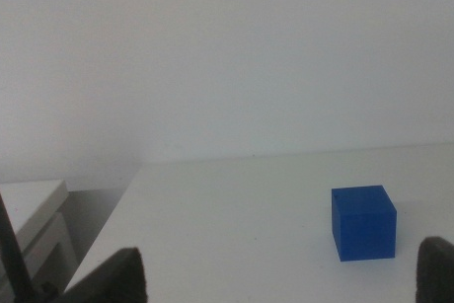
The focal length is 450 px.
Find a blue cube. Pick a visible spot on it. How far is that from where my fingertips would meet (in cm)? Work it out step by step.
Where the fingertips would meet: pixel (284, 277), depth ≈ 11.9 cm
Blue cube: pixel (363, 209), depth ≈ 40.9 cm
Forward = object depth - fingertip depth = 40.9 - 11.9 = 29.0 cm
Right of the fingertips ≈ 8.2 cm
Down from the fingertips ≈ 1.3 cm
Distance = √(forward² + right² + down²) = √(29.0² + 8.2² + 1.3²) = 30.2 cm
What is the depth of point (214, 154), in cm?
66.6
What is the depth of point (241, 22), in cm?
58.6
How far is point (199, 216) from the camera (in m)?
0.523
